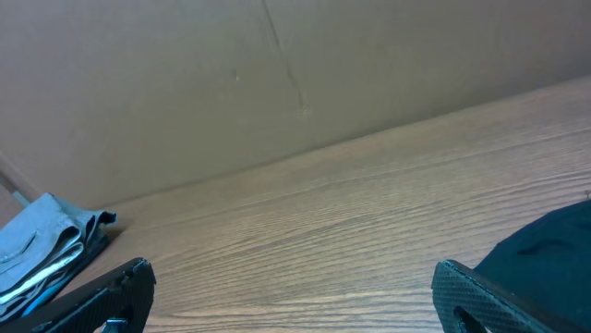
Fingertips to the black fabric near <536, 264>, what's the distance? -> Looks like 0.262 meters.
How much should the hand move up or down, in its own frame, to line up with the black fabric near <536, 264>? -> The gripper should go 0.108 meters down.
